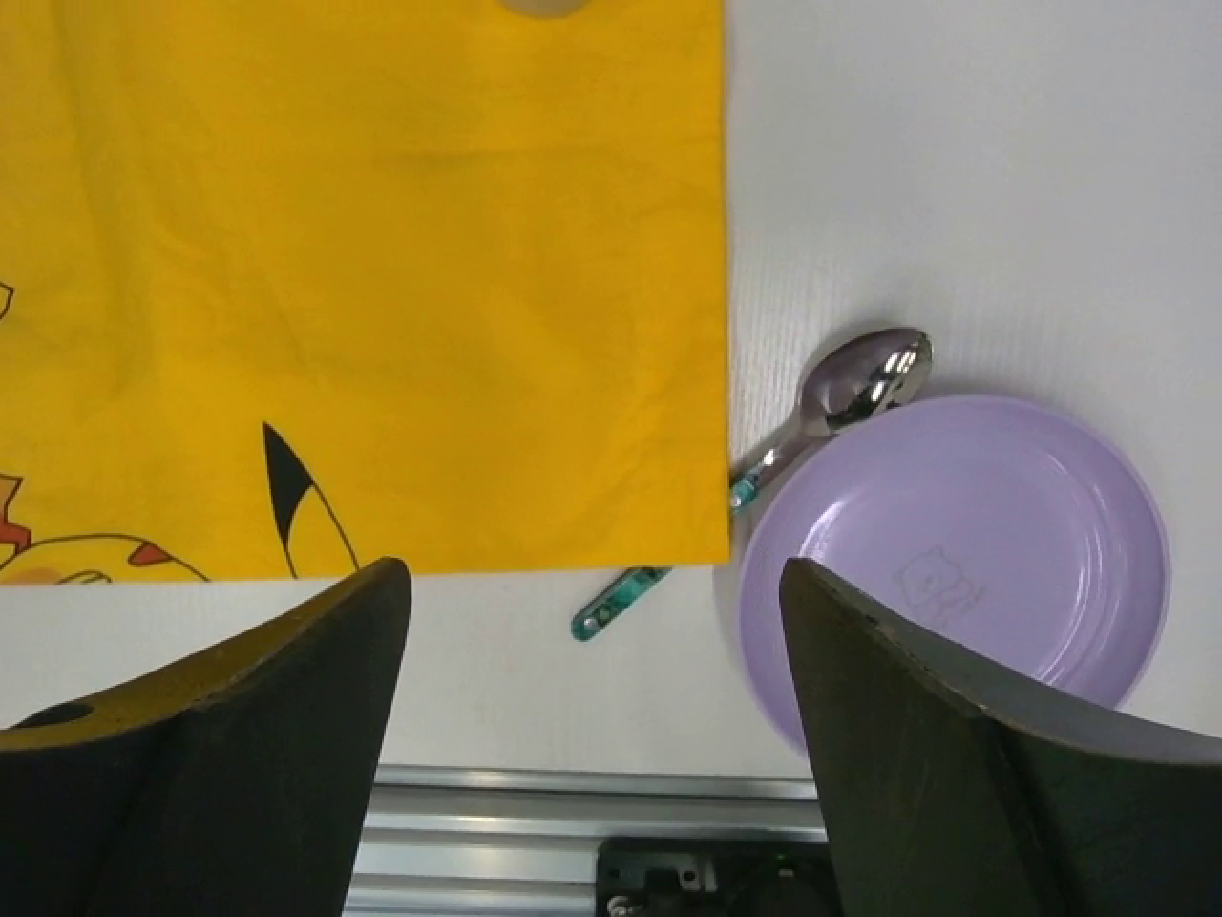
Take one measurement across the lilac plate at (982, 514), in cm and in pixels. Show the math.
True size ~ 19.6 cm
Opposite edges: (741, 590), (1163, 533)
Size in pixels = sqrt((1163 - 741)**2 + (590 - 533)**2) = 426 px
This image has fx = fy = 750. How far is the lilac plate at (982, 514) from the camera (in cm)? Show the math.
Depth = focal length * true size / size in pixels = 750 * 19.6 / 426 = 34.5 cm
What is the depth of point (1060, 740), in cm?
6.4
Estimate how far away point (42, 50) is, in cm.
31.2
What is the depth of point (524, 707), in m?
0.386
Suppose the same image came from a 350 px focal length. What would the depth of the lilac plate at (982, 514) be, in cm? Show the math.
Depth = focal length * true size / size in pixels = 350 * 19.6 / 426 = 16.1 cm
